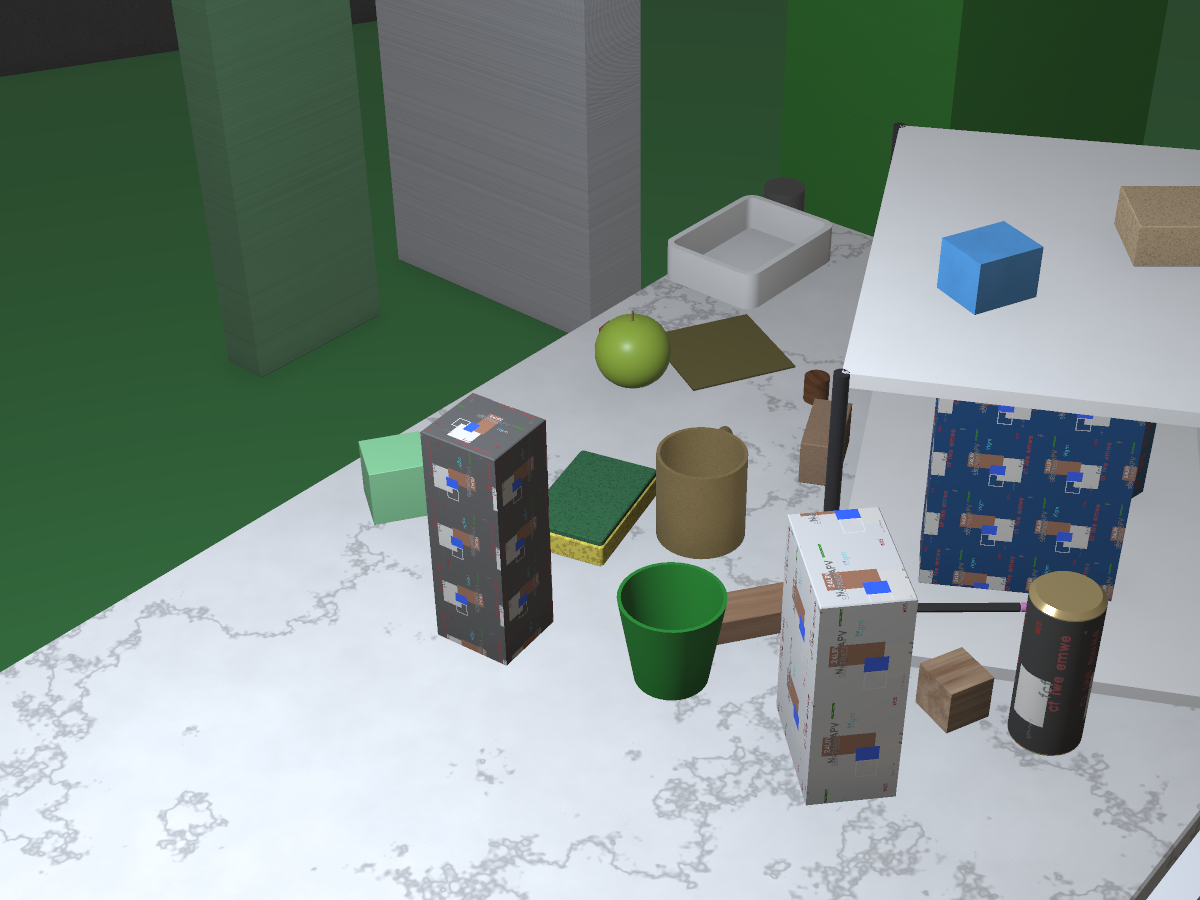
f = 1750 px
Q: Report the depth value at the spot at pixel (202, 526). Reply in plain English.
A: The spot at pixel (202, 526) appears at a camera distance of 2.53 meters.
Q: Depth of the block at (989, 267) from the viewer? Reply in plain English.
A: The depth of the block at (989, 267) is 1.25 meters.
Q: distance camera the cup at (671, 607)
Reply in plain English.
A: Seen from the camera, the cup at (671, 607) lies at a depth of 1.34 meters.
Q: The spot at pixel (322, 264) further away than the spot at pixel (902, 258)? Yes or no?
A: Yes.
